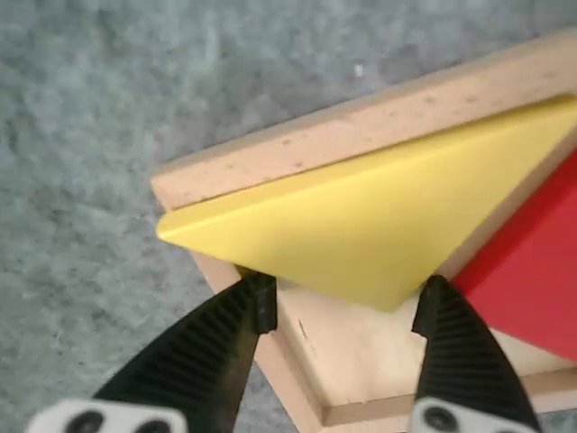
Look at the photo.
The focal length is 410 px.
For this image, determine the depth of point 165,155. Approximately 4.0 in.
Guess how far the tray at 361,122 is from the lens. 3.3 in.
Could you estimate how far the yellow triangle at 379,216 is from the camera? It's 3.7 in away.
What distance is point 52,257 from the camera at? 4.8 in or so.
Compute the depth of point 283,290 in camera coordinates. Point 283,290 sits about 4.9 in away.
